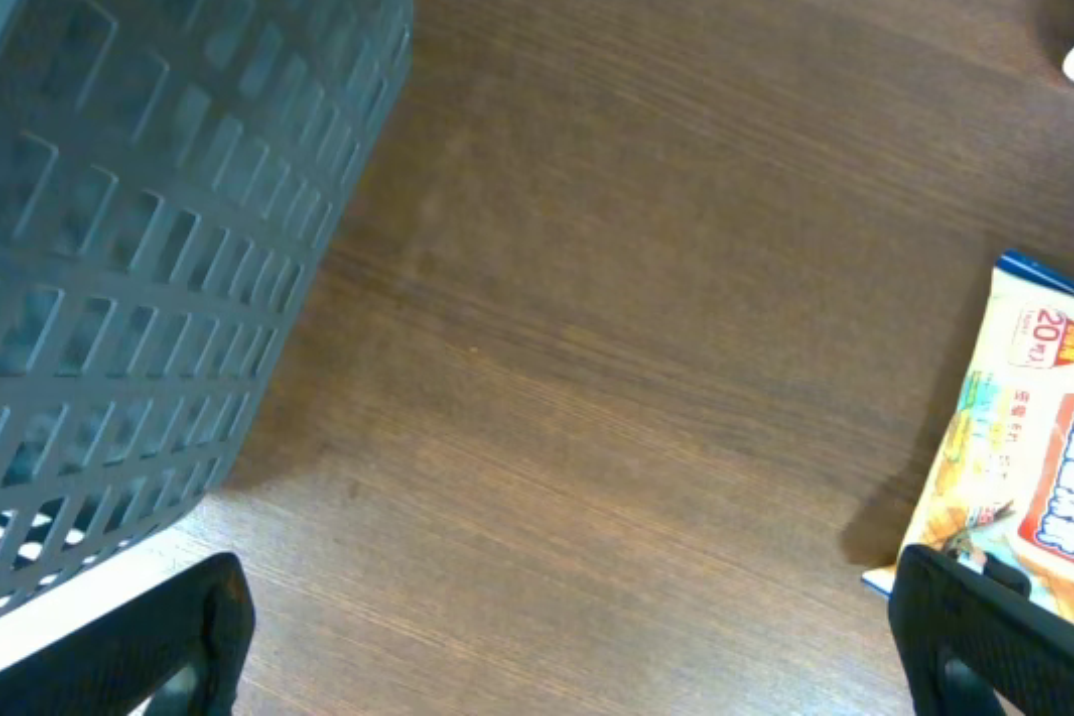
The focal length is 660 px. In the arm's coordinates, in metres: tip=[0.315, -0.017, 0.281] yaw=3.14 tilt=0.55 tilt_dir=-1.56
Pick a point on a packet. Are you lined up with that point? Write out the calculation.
Packet: at (1064, 497)
Where the gripper would land: (577, 458)
Gap right in the image ≈ 0.269 m
Gap up in the image ≈ -0.020 m
Image right, in the arm's axes = (cos(yaw), sin(yaw)) = (cos(3.14), sin(3.14)) = (-1.000, 0.002)
Image up, in the arm's axes = (-sin(yaw), cos(yaw)) = (-0.002, -1.000)
Move = gap right · image right + gap up · image up = 0.269 · (-1.000, 0.002) + (-0.020) · (-0.002, -1.000) = (-0.269, 0.021) m
Goal = tip + move = (0.315, -0.017) + (-0.269, 0.021) = (0.046, 0.004) m
Distance to move = √((-0.269)² + 0.021²) = 0.270 m
Lined up (within 0.02 m)? 0.270 ≥ 0.02, so no
